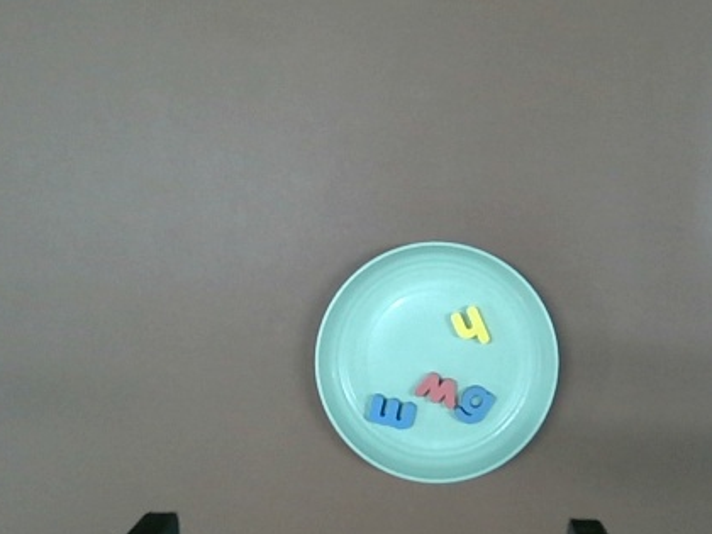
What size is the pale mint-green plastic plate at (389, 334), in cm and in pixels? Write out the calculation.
Actual size ≈ 19.9 cm
Edges: (316, 362), (558, 362)
Size in pixels = 558 - 316 = 242 px
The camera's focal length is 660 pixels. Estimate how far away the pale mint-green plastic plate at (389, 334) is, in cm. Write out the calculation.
Depth = focal length · actual size / size in pixels = 660 · 19.9 / 242 = 54.3 cm
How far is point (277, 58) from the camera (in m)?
0.55
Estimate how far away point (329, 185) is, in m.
0.56
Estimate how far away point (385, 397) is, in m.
0.56
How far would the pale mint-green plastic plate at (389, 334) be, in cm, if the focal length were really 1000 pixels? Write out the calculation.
Depth = focal length · actual size / size in pixels = 1000 · 19.9 / 242 = 82.2 cm
